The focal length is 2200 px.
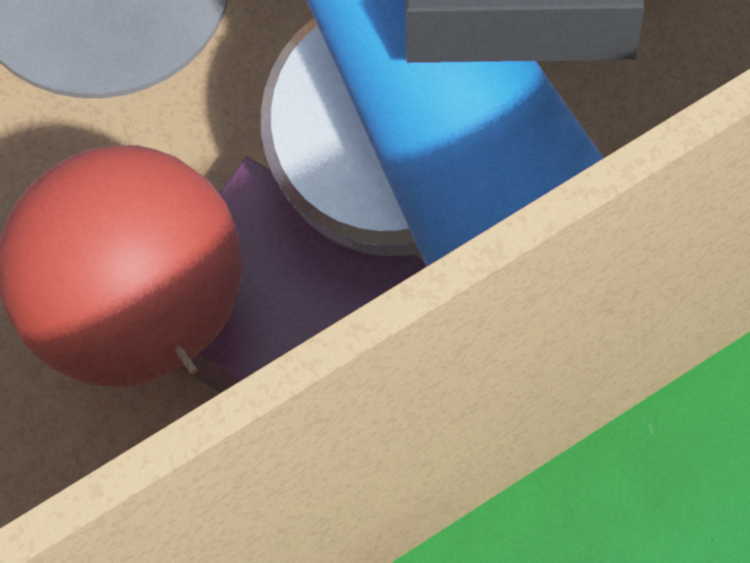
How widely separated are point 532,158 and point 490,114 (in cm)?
1.8

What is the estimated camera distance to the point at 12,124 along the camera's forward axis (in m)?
0.803

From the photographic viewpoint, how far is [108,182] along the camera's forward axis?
2.222 feet

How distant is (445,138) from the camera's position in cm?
66.0

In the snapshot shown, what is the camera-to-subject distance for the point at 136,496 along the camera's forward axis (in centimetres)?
52.7

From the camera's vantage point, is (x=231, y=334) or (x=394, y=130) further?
(x=231, y=334)

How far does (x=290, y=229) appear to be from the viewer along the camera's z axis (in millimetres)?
756

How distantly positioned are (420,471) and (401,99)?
0.370 ft

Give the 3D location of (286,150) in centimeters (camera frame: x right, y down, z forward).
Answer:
(-2.9, -4.3, 72.5)

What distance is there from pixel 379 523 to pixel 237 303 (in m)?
0.100

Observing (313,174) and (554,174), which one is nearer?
(554,174)

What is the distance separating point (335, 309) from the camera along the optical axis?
0.745m

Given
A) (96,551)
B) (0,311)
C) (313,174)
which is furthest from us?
(0,311)

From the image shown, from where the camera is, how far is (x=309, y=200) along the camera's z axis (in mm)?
722

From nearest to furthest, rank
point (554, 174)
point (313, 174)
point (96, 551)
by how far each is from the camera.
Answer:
point (96, 551)
point (554, 174)
point (313, 174)

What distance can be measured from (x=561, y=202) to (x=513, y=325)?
0.174 feet

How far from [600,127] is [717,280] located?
0.429 ft

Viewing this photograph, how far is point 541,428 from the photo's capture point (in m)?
0.713

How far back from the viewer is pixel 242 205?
75.9 cm

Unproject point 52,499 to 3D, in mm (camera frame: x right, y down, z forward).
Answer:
(-77, 52, 524)

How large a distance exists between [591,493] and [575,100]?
0.149m

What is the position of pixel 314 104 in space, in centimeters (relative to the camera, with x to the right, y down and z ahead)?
(-2.0, -5.8, 72.6)
